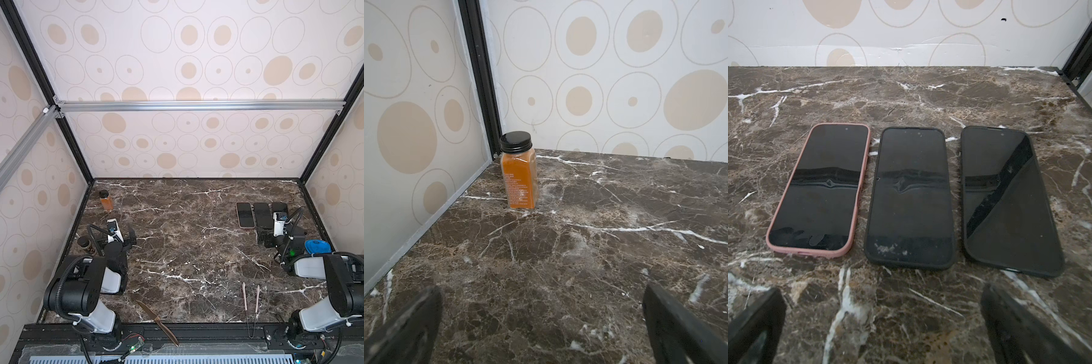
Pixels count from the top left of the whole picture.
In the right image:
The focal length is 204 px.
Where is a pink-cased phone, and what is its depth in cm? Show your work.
Location: (821, 189)
Opposite edges: (788, 183), (860, 195)
Apparent span = sqrt((860 - 788)**2 + (195 - 183)**2) = 73 px
Real span ~ 7.4 cm
Depth = focal length * real span / apparent span = 204 * 7.4 / 73 = 20.7 cm
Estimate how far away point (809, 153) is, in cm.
22.3
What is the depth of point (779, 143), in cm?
25.3
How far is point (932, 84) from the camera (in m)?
0.317
